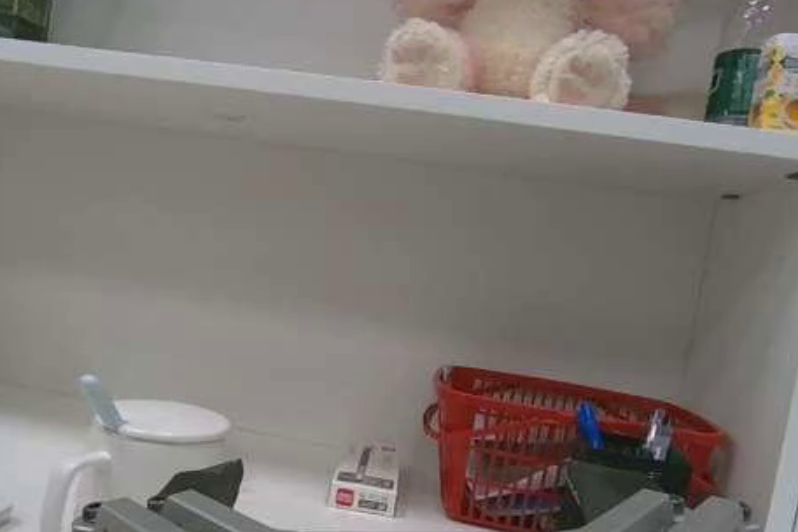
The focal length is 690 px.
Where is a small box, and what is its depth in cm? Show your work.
Position in the image: (368, 478)
Endpoints: (335, 473), (398, 481)
Span in the image = √((398 - 335)² + (481 - 473)²) = 64 px
True span ≈ 5.6 cm
Distance = focal length × true span / span in the image = 690 × 5.6 / 64 = 60.4 cm
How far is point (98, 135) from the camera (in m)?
0.79
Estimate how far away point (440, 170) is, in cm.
73.7
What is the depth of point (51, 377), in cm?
81.7
